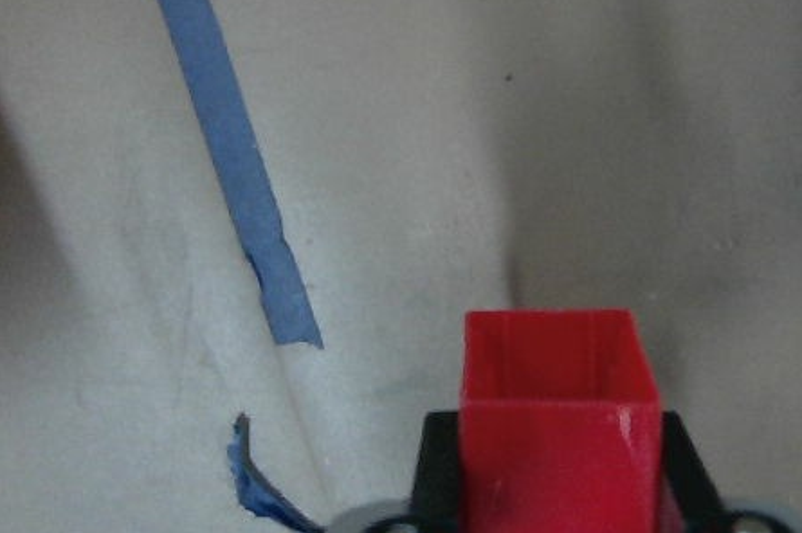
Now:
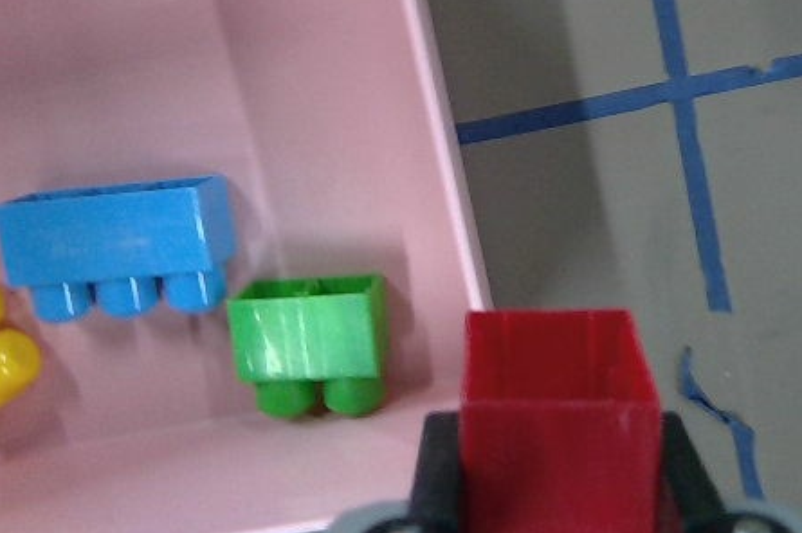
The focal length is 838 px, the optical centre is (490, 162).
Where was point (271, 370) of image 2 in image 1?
out of view
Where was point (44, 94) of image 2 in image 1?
out of view
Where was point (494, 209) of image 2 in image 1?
out of view
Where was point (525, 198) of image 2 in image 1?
out of view
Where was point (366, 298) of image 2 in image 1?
out of view
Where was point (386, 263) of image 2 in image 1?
out of view
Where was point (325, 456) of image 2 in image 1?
out of view
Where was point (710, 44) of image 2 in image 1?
out of view
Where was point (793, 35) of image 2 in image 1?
out of view
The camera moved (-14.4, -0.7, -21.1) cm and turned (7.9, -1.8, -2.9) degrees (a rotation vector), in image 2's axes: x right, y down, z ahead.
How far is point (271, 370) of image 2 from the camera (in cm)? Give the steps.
Same point in image 1: out of view, so can't triangulate
Depth ≈ 36.6 cm
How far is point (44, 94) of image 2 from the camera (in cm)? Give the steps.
Same point in image 1: out of view, so can't triangulate
Depth ≈ 39.1 cm
